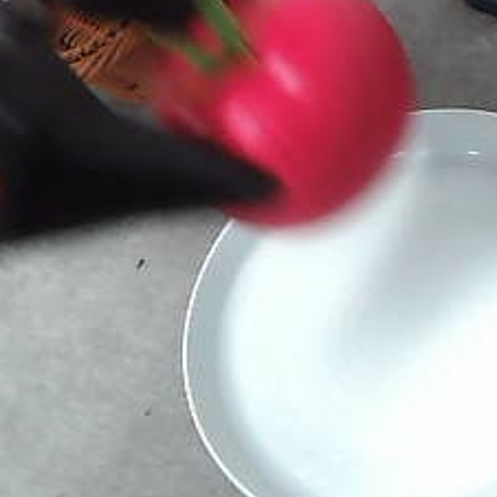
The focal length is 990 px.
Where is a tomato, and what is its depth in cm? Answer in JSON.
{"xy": [313, 106], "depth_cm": 26.5}
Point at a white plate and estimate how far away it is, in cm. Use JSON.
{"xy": [410, 361], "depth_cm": 38.6}
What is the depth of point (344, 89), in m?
0.27
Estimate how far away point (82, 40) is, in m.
0.53
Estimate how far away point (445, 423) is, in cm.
37.0
